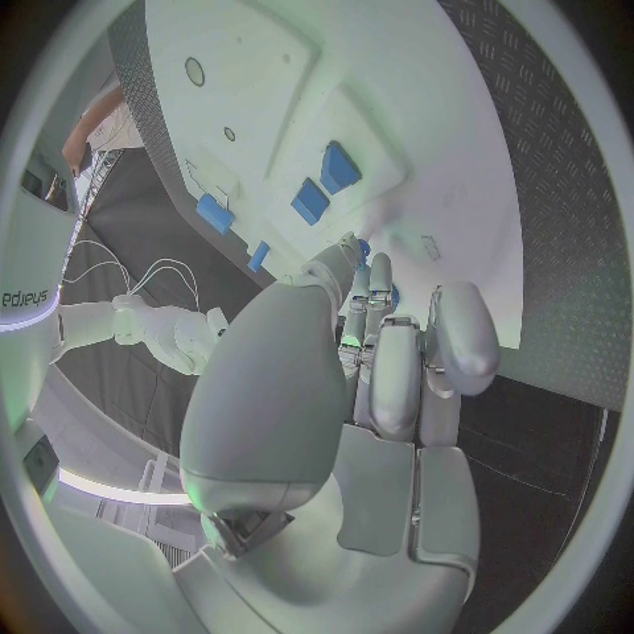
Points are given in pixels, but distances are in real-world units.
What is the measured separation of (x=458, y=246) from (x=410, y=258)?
0.04m

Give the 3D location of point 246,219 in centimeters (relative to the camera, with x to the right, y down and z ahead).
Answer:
(-11.3, -12.1, 24.6)

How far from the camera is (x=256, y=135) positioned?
3.96 inches

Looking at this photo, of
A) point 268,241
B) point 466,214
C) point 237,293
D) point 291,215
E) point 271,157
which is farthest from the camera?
point 237,293

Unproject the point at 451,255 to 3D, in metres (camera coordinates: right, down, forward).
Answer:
(0.092, -0.035, 0.104)

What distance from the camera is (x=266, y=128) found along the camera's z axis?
9.3 centimetres

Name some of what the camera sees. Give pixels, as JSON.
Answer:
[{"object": "board", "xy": [264, 79]}]

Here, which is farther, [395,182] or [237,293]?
[237,293]

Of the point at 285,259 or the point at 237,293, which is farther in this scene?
the point at 237,293

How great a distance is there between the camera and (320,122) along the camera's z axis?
0.08 meters

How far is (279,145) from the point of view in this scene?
105 millimetres

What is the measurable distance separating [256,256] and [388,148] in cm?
21.4

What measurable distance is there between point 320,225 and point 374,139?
92mm

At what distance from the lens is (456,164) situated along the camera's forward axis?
6.1cm

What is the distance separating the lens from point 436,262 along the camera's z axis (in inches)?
4.59

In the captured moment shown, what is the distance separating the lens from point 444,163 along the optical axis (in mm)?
64

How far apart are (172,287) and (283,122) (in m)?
1.27

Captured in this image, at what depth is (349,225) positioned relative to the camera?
0.465 ft
